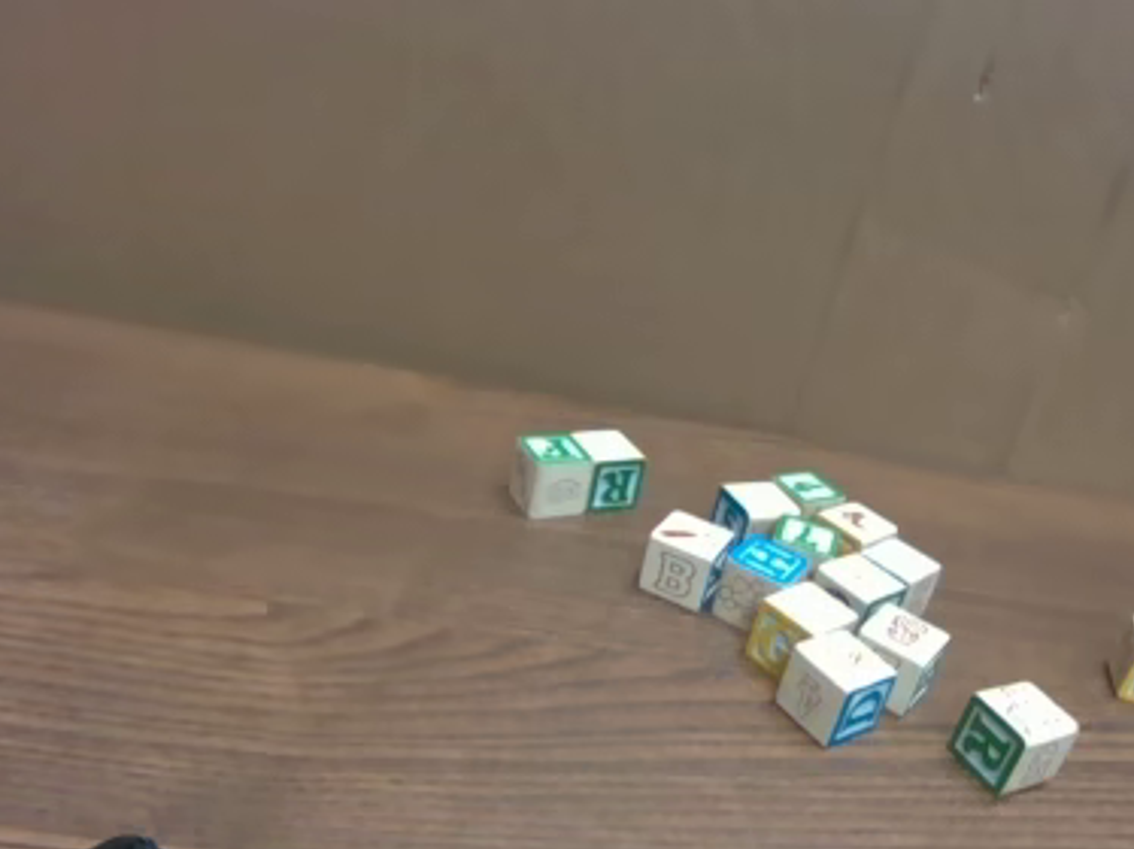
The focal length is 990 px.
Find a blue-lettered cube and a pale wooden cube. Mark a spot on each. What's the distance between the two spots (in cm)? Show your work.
Blue-lettered cube: at (759, 571), depth ≈ 41.6 cm
Pale wooden cube: at (686, 541), depth ≈ 42.6 cm
Gap in the image plane ≈ 3.3 cm
Depth gap = 42.6 - 41.6 = 1.0 cm
Straight-line distance = √(gap in the image plane² + depth gap²) = √(3.3² + 1.0²) = 3.4 cm
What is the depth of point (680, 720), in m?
0.372
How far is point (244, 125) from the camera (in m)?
0.541
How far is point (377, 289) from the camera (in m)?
0.591
